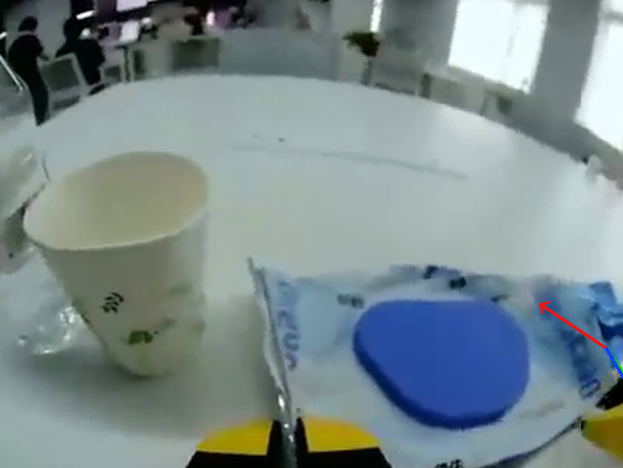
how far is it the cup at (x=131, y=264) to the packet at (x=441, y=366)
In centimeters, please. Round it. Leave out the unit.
14
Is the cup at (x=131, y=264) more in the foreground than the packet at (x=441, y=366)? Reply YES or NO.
YES
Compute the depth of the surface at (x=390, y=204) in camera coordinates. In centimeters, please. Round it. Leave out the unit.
28
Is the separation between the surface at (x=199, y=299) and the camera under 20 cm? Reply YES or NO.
YES
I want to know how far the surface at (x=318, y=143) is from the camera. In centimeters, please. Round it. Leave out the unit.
38
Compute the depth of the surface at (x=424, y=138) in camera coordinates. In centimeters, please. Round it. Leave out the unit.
49
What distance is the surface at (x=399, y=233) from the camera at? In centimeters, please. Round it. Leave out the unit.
24
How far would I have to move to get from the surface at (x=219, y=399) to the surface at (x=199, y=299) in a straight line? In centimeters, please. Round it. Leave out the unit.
5
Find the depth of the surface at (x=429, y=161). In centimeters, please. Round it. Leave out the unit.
40
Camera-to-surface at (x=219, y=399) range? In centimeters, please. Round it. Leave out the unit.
12
